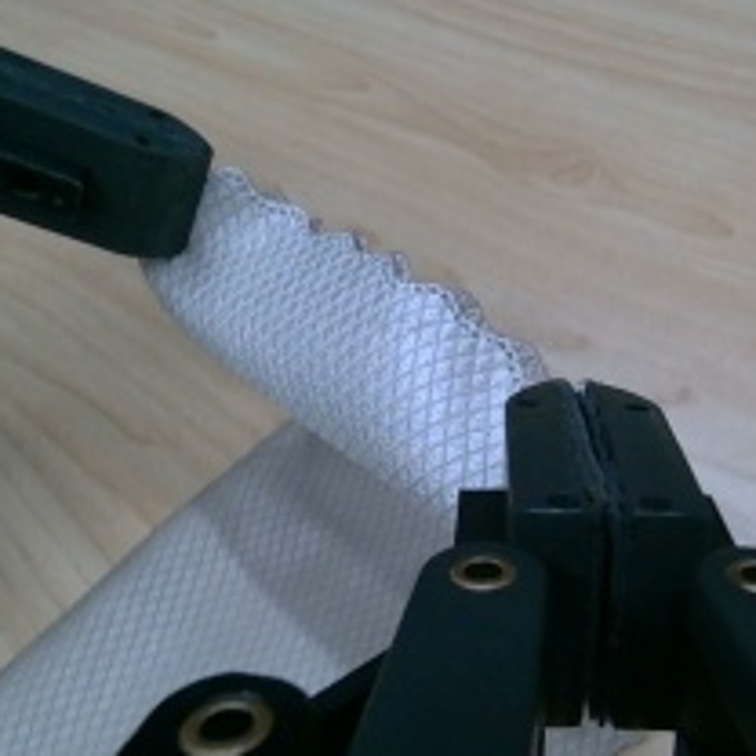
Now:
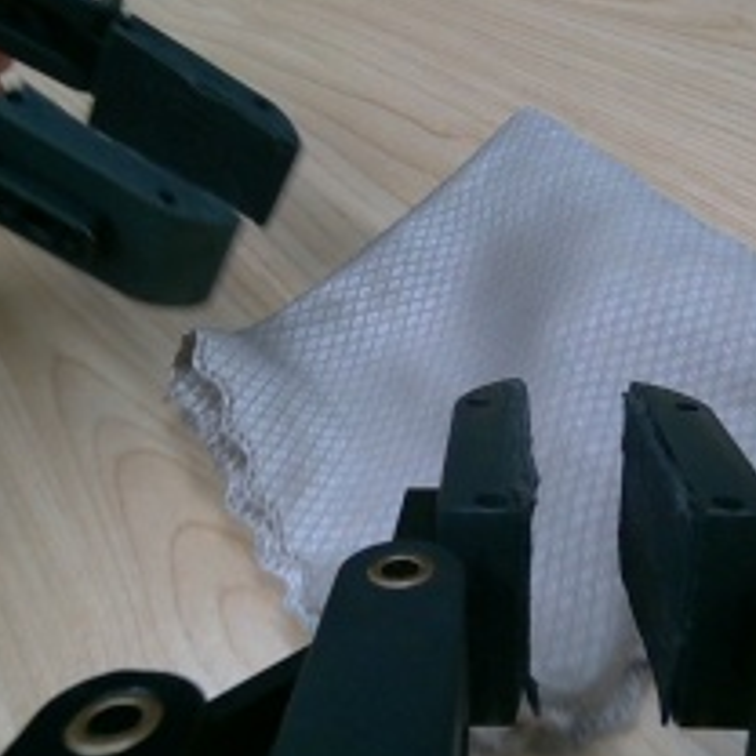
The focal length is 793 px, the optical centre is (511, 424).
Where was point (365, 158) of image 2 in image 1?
[58, 475]
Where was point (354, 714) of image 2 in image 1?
on the gripper
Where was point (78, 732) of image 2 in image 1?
on the gripper
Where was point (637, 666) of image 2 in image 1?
out of view
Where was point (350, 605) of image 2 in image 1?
on the gripper
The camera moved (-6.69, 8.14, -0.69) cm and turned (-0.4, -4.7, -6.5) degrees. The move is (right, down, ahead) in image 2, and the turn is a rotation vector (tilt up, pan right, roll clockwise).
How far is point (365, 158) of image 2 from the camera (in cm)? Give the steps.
Same point in image 1: (58, 475)
Lens distortion: small
With the camera's turn undone = (58, 475) rotated by (0.4, 4.7, 6.5) degrees = (138, 422)
Shift in y = 422 − 158 = 264 px
Pixels from centre = 422 − 424 = -2 px
Depth = (focal length × move down − pixels from centre × move ahead) ÷ shift = (793 × 8.14 − (-2) × (-0.69)) ÷ 264 = (6455.02 − 1.38) ÷ 264 = 6453.64 ÷ 264 = 24.4 cm
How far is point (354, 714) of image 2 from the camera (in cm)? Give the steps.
Same point in image 1: it moves with the camera, so can't triangulate
Estimated depth ≈ 5.3 cm
